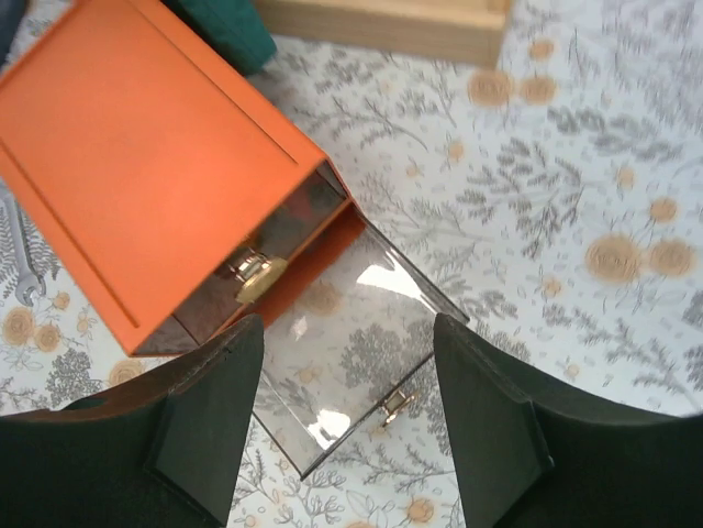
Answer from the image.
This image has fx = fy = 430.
1. Report the depth value at point 222,303.
~29.7 centimeters
2. Is the separation between point 511,240 and the camera under 50 centimeters?
yes
3. Tell which is farther away: point 571,315 or point 113,414.
point 571,315
4. Point 75,383 further away than point 74,493?
yes
